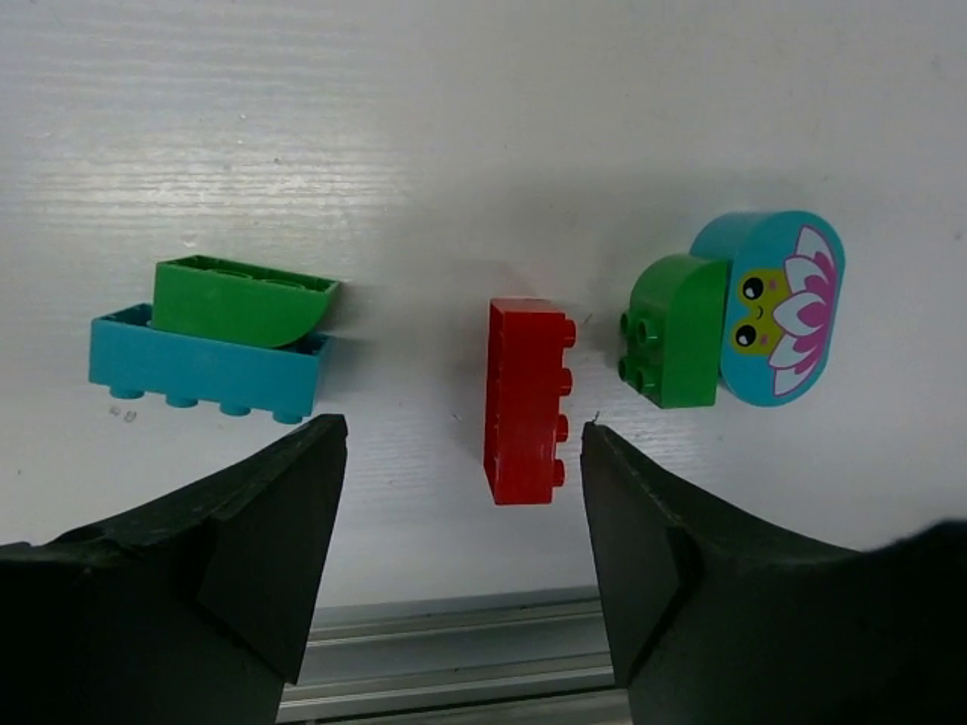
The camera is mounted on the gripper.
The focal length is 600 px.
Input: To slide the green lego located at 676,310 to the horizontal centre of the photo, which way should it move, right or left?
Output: Left.
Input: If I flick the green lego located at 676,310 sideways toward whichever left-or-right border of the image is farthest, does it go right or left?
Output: Left.
